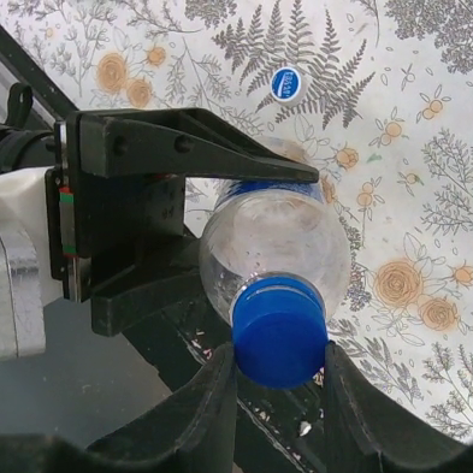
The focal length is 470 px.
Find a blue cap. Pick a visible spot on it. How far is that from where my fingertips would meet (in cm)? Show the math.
Where the fingertips would meet: at (282, 355), depth ≈ 14.9 cm
Blue cap: at (279, 325), depth ≈ 14.1 cm
Ahead = object depth − fingertip depth = 14.1 − 14.9 = -0.8 cm
Right of the fingertips ≈ -0.1 cm
Down from the fingertips ≈ -1.0 cm
Straight-line distance = √(ahead² + right² + down²) = √((-0.8)² + (-0.1)² + (-1.0)²) = 1.3 cm
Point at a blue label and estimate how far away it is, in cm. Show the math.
Location: (284, 84)
Edge pixels: (285, 68), (285, 99)
Span in the image = 99 − 68 = 31 px
Real span ≈ 2.7 cm
Distance from the camera = focal length × real span / span in the image = 470 × 2.7 / 31 = 40.9 cm
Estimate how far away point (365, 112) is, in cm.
39.5
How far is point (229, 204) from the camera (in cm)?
20.6
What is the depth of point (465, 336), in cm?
39.0
